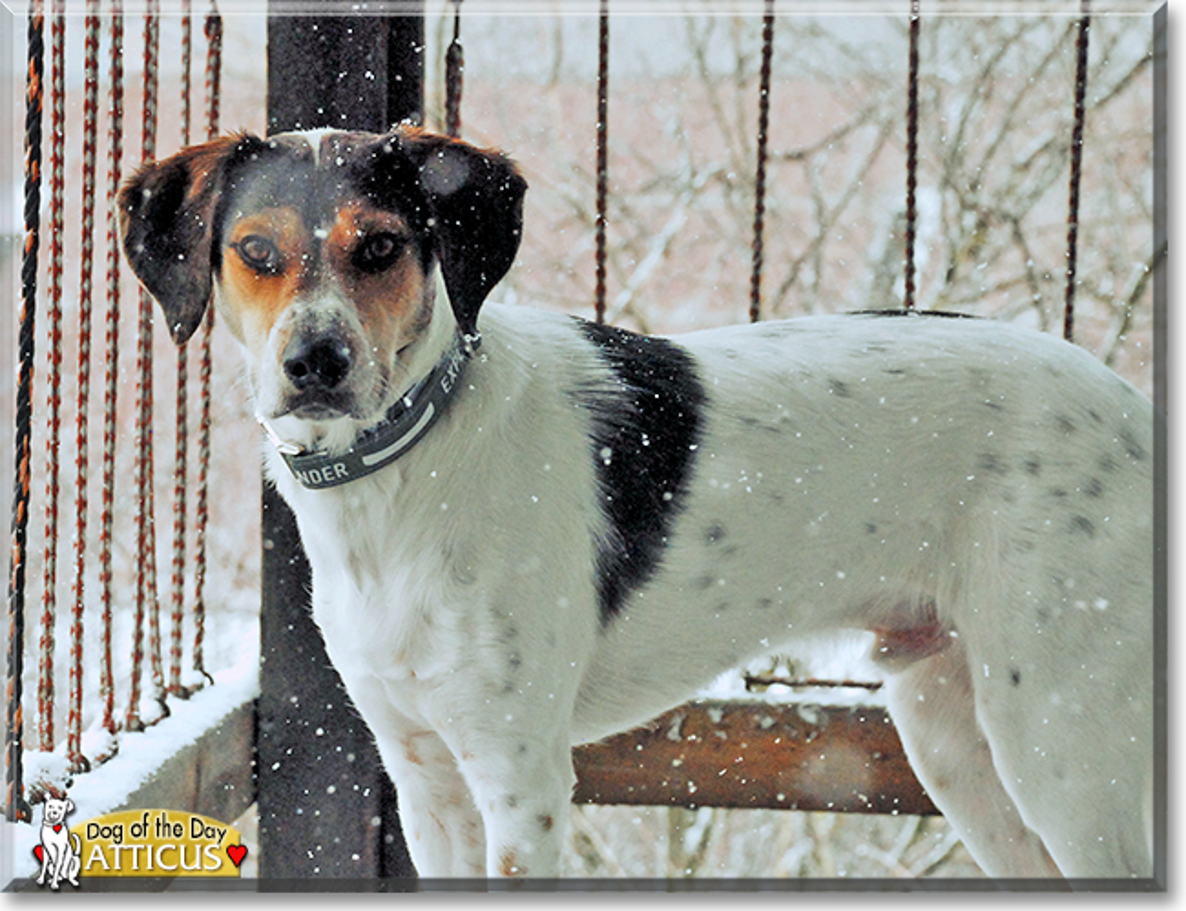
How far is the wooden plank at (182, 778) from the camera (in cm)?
280.0
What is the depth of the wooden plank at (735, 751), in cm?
290.2
